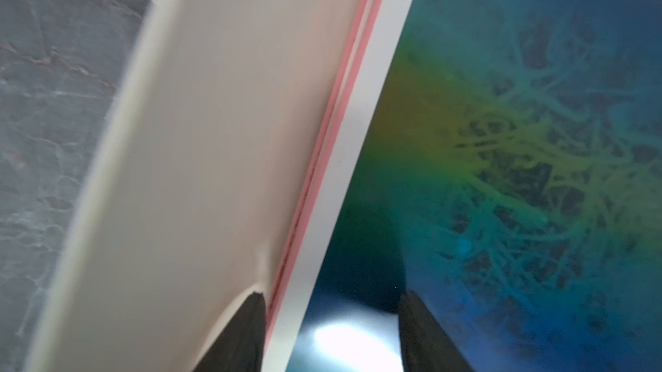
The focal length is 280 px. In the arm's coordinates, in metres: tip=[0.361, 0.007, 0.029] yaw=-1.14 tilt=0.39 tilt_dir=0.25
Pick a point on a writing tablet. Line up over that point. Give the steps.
Writing tablet: at (524, 166)
Going straight down, the gripper lands at: (324, 294)
Gap right in the picture: about 0.072 m
Gap up in the picture: about 0.045 m
Picture right, in the arm's axes = (cos(yaw), sin(yaw)) = (cos(-1.14), sin(-1.14)) = (0.418, -0.909)
Picture up, in the arm's axes = (-sin(yaw), cos(yaw)) = (0.909, 0.418)
Move = gap right * picture right + gap up * picture up = 0.072 * (0.418, -0.909) + 0.045 * (0.909, 0.418) = (0.071, -0.047) m
Goal = tip + move = (0.361, 0.007) + (0.071, -0.047) = (0.432, -0.040) m
Length of the move = sqrt(0.071^2 + (-0.047)^2) = 0.085 m
Lined up before the move (within 0.02 m)? 0.085 >= 0.02, so no
